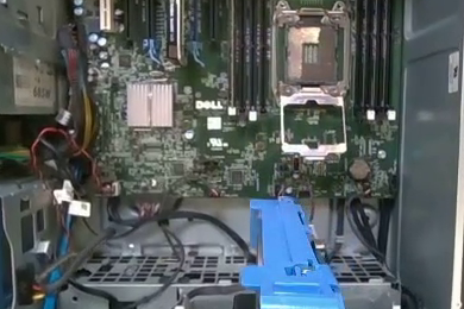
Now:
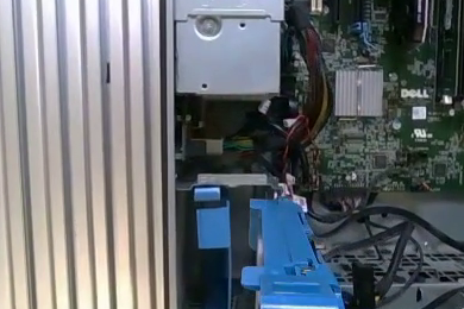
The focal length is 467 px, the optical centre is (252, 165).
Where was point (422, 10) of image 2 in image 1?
[175, 29]
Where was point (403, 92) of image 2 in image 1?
[198, 103]
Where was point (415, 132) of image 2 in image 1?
[211, 141]
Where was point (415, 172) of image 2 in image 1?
[213, 179]
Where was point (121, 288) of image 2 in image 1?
out of view
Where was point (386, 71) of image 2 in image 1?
[180, 85]
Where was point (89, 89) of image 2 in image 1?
out of view
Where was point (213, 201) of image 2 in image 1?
out of view
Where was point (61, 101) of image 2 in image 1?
out of view
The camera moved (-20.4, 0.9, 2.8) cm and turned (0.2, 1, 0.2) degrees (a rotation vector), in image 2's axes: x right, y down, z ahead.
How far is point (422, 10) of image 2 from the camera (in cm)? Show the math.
Same point in image 1: (175, 29)
Lens distortion: small
Without the rotation = (175, 29) rotated by (-0.2, -1, -0.2) degrees = (166, 31)
Shift in x = 166 − 422 = -256 px
Pixels from centre = 166 − 252 = -86 px
Depth = (focal length × move right − pixels from centre × move ahead) / shift = (467 × (-20.4) − (-86) × 2.8) / (-256) = (-9526.8 − (-240.8)) / (-256) = -9286 / (-256) = 36.3 cm
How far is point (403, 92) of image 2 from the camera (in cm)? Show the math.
Same point in image 1: (198, 103)
Lens distortion: small
Without the rotation = (198, 103) rotated by (-0.2, -1, -0.2) degrees = (190, 105)
Shift in x = 190 − 403 = -213 px
Pixels from centre = 190 − 252 = -62 px
Depth = (focal length × move right − pixels from centre × move ahead) / shift = (467 × (-20.4) − (-62) × 2.8) / (-213) = (-9526.8 − (-173.6)) / (-213) = -9353.2 / (-213) = 43.9 cm
